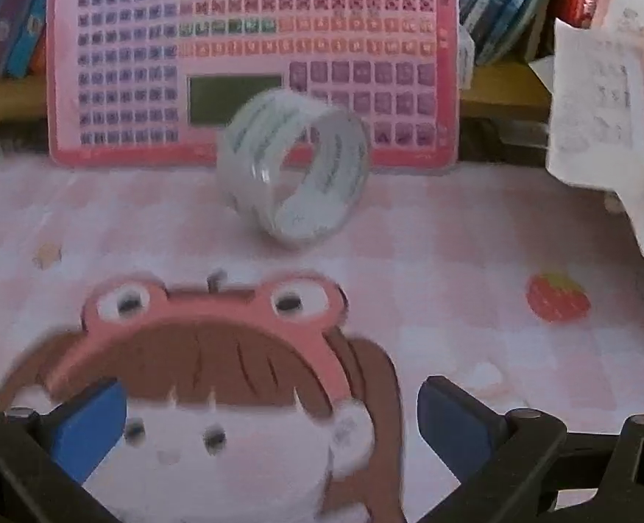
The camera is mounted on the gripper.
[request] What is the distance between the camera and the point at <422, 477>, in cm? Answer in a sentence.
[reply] From the viewpoint of this photo, the point at <422, 477> is 21 centimeters away.
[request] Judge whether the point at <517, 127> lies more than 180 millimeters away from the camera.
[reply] yes
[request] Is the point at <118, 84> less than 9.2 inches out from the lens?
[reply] no
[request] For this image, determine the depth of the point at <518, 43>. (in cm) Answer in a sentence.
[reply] In this image, the depth of the point at <518, 43> is roughly 43 centimeters.
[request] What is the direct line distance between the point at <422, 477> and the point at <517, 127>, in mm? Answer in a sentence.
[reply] The estimated distance from the point at <517, 127> to the point at <422, 477> is 292 millimeters.
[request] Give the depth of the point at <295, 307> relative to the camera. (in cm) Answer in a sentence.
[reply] From where the picture was taken, the point at <295, 307> is about 28 centimeters away.
